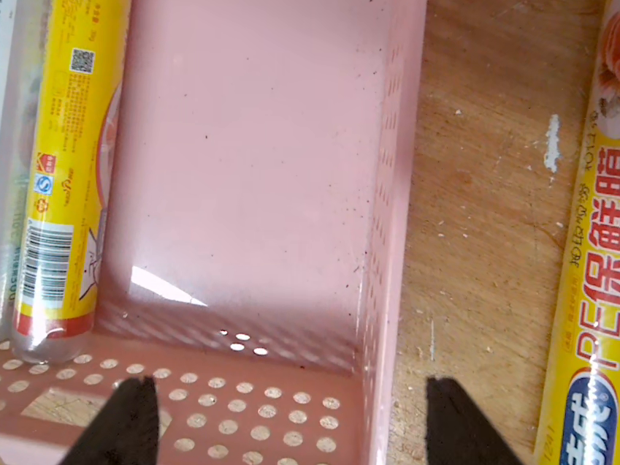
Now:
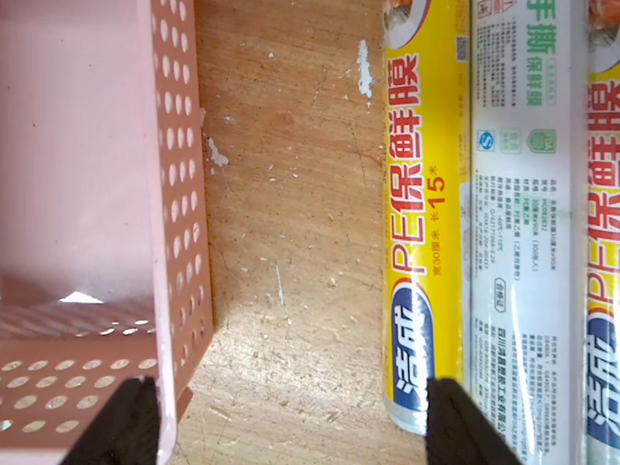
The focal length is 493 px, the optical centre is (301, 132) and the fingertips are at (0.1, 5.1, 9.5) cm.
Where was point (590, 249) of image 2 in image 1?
out of view
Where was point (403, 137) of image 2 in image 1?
[611, 228]
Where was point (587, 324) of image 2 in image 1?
out of view
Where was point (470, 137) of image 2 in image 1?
out of view
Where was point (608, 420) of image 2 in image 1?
out of view
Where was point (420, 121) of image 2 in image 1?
out of view
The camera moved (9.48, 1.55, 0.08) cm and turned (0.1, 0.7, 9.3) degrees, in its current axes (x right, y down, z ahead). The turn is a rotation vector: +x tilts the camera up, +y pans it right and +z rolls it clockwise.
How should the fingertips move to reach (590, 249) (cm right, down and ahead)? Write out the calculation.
Match in image 1: out of view, so can't triangulate
Depth by eye ~ 21.9 cm
Right of the camera ~ 12.9 cm
Down from the camera ~ 4.9 cm
From the fingertips = (right, down, depth) - fingertips = (12.9, 4.9, 21.9) - (0.1, 5.1, 9.5) = (12.8, -0.2, 12.4) cm
Would closing now pinch that exact spot? no
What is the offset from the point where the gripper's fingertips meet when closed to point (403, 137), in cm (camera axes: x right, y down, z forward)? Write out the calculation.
Match in image 1: (611, 228)
Lens distortion: small
With the camera's turn undone = (611, 228) rotated by (-0.1, -0.7, -9.3) degrees = (614, 178)
Parallax in x = 614 - 403 = 211 px
Pixels from centre = 614 - 301 = 313 px
Depth = (focal length * move right - pixels from centre * move ahead) / parallax = (493 * 9.48 - 313 * 0.08) / 211 = (4673.64 - 25.04) / 211 = 4648.6 / 211 = 22.0 cm
Right of the camera = (x - centre x) * depth / focal length = (403 - 301) * 22.0 / 493 = 4.6 cm
Down from the camera = (y - centre y) * depth / focal length = (137 - 132) * 22.0 / 493 = 0.2 cm
From the fingertips = (right, down, depth) - fingertips = (4.6, 0.2, 22.0) - (0.1, 5.1, 9.5) = (4.5, -4.9, 12.5) cm
Would closing now pinch that exact spot? no
